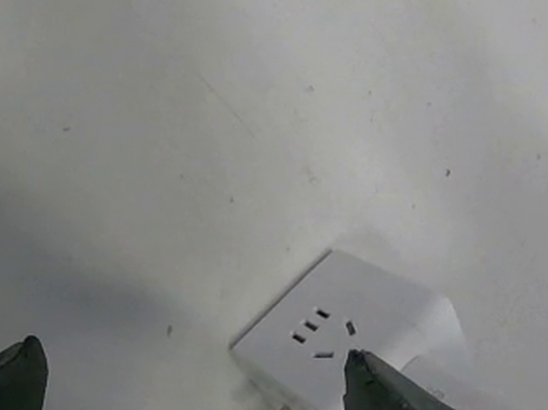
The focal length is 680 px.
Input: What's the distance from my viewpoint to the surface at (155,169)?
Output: ~219 millimeters.
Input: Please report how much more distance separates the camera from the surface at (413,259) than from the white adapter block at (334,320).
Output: ~63 millimeters.
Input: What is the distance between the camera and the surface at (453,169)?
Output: ~306 millimeters.
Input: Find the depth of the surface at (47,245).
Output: ~202 millimeters.
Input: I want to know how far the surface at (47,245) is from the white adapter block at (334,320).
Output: ~103 millimeters.
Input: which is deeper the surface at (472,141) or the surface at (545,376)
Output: The surface at (545,376).
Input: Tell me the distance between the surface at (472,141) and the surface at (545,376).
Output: ~176 millimeters.
